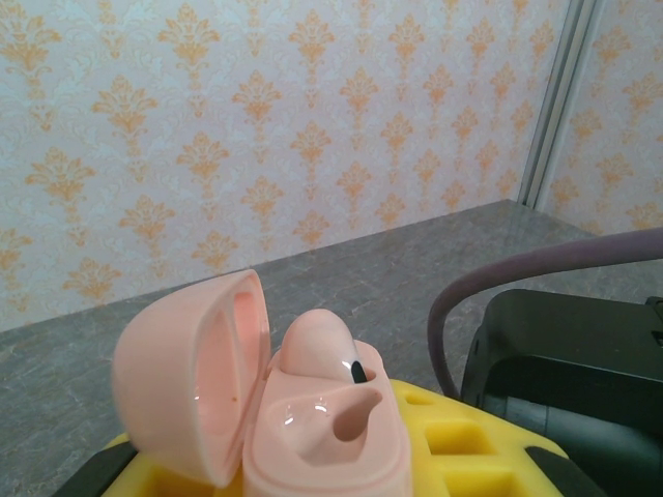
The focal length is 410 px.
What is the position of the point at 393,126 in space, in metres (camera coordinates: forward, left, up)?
(0.592, -0.097, 0.179)

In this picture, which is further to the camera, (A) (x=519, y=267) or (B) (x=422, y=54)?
(B) (x=422, y=54)

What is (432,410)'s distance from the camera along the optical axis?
7.4 centimetres

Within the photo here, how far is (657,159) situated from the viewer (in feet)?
2.068

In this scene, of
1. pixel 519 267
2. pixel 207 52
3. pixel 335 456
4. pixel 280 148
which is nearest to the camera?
pixel 335 456

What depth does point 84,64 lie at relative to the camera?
0.378 meters

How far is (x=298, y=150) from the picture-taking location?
1.742 feet

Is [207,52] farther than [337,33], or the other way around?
[337,33]

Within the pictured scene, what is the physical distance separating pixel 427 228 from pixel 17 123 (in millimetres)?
556

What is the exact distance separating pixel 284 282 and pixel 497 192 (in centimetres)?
48.6

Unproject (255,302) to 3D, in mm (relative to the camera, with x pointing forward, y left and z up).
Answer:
(87, 15, -11)

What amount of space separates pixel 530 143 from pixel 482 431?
0.826 meters

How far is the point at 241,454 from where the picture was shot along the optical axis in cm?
6.4

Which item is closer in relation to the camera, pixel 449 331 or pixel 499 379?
pixel 499 379

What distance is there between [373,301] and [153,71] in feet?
1.145

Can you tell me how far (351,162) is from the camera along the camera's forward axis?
1.904ft

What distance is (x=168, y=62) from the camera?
41.2 cm

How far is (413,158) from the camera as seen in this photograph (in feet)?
2.099

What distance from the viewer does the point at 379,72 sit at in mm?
542

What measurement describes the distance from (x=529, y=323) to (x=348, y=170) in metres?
0.482

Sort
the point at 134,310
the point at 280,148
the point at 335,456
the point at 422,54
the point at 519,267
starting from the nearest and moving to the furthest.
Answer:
the point at 335,456 → the point at 519,267 → the point at 134,310 → the point at 280,148 → the point at 422,54

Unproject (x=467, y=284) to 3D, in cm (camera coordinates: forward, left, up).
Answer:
(14.3, -5.0, -1.2)

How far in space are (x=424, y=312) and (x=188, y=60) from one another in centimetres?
38.1
